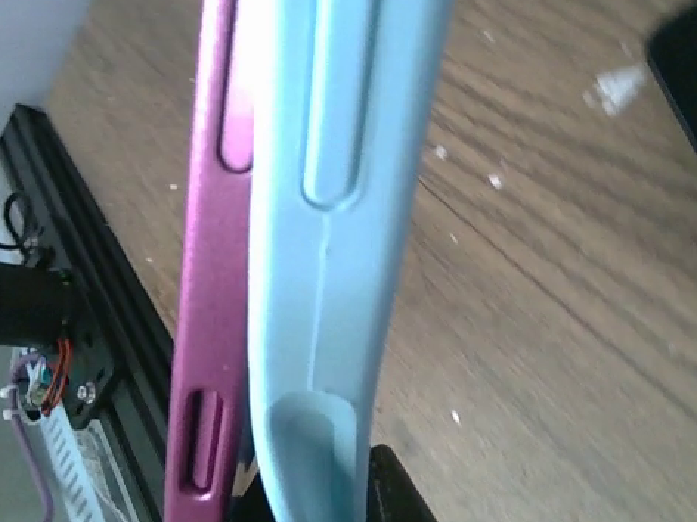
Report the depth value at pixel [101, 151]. 48.3 cm.
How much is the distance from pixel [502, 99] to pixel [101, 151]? 35.9 cm.
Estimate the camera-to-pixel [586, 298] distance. 22.1 cm.
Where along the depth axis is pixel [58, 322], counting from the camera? 42.8 cm.
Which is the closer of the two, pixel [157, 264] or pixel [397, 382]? Pixel [397, 382].
